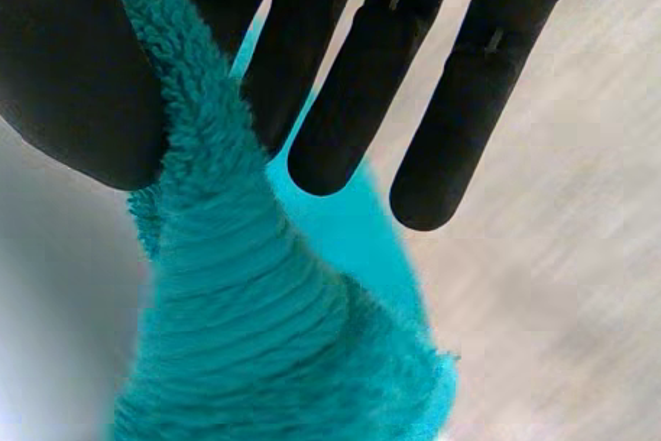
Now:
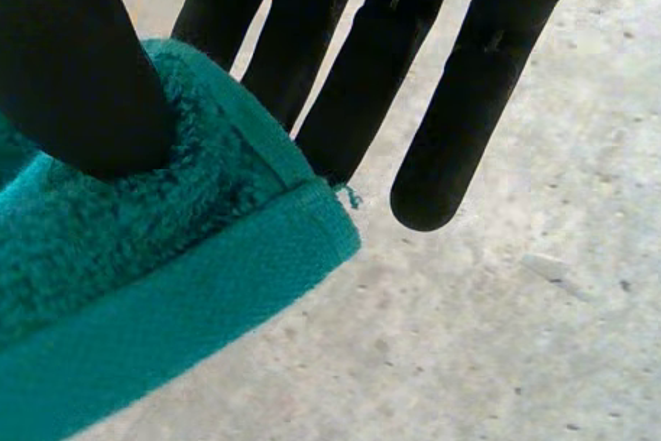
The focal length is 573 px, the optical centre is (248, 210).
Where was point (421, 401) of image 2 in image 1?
[660, 24]
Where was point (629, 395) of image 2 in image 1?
out of view
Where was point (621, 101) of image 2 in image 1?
out of view
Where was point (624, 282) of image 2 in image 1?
out of view
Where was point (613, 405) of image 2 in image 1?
out of view
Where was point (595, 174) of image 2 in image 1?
out of view
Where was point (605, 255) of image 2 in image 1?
out of view
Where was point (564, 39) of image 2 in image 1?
out of view
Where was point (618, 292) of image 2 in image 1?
out of view
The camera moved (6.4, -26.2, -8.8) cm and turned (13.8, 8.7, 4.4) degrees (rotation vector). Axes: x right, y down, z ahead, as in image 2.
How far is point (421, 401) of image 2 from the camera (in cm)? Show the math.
Match in image 1: (660, 24)
Lens distortion: small
Without the rotation = (660, 24) rotated by (-13.8, -8.7, -4.4) degrees = (516, 154)
Shift in y = 154 - 401 = -247 px
Pixels from centre = 154 - 210 = -56 px
Depth = (focal length × move down - pixels from centre × move ahead) / shift = (573 × (-26.2) - (-56) × (-8.8)) / (-247) = (-15012.6 - 492.8) / (-247) = -15505.4 / (-247) = 62.8 cm
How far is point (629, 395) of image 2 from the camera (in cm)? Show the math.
Match in image 1: out of view, so can't triangulate
Estimated depth ≈ 55.4 cm
